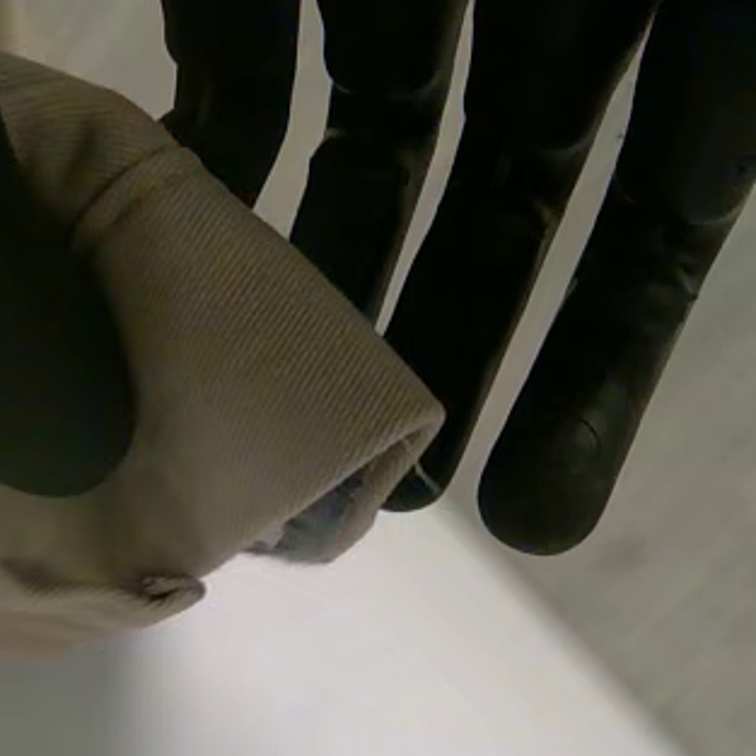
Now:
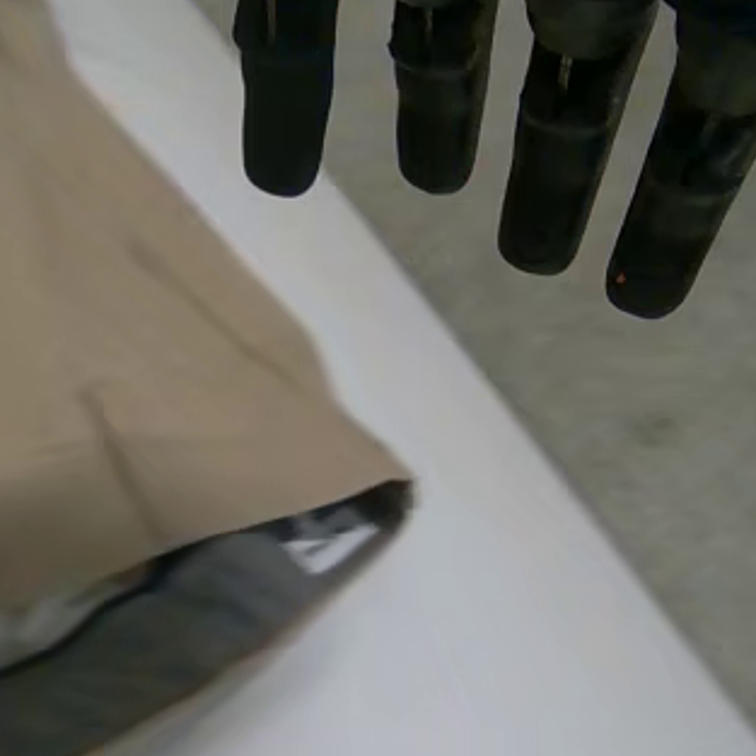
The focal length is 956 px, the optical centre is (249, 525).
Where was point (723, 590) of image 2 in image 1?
[715, 713]
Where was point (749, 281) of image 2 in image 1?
[695, 407]
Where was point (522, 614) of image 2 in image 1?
[517, 751]
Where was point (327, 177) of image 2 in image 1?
hidden
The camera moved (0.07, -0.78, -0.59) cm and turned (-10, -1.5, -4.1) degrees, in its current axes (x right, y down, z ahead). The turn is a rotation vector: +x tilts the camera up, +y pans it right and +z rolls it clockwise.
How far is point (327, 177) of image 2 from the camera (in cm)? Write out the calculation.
Match in image 1: hidden, so can't triangulate
Estimated depth ≈ 73.7 cm
